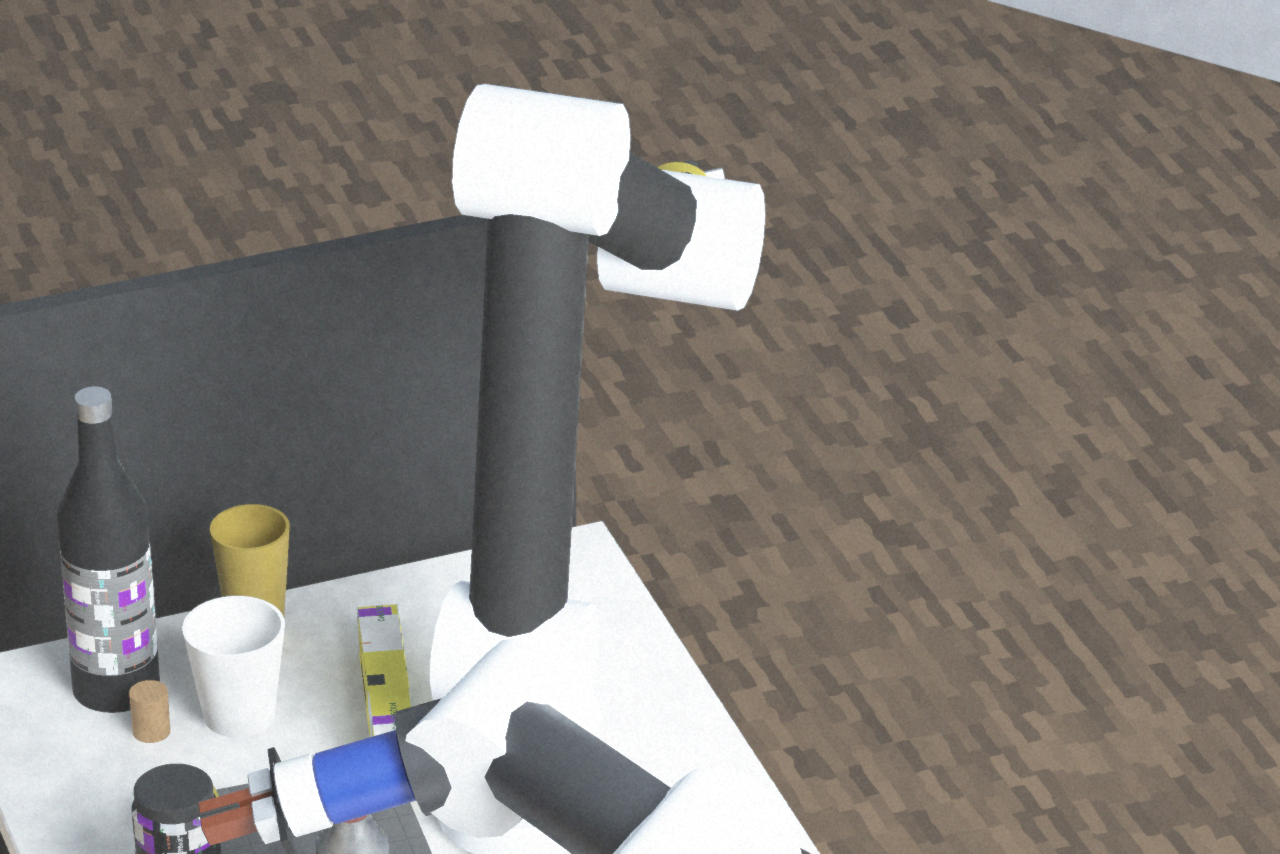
**Question:** What is the depth value of the bottle seen at (105, 567)?
A. 16.09 m
B. 7.85 m
C. 3.83 m
**Answer:** C

**Question:** Is the jar seen at (171, 810) nearer to the camera than the spot at (1162, 90), or the other way round?
A. the jar seen at (171, 810)
B. the spot at (1162, 90)
**Answer:** A

**Question:** Depth estimate for the box seen at (382, 666), please.
A. 7.88 m
B. 16.00 m
C. 32.49 m
D. 3.88 m
**Answer:** D

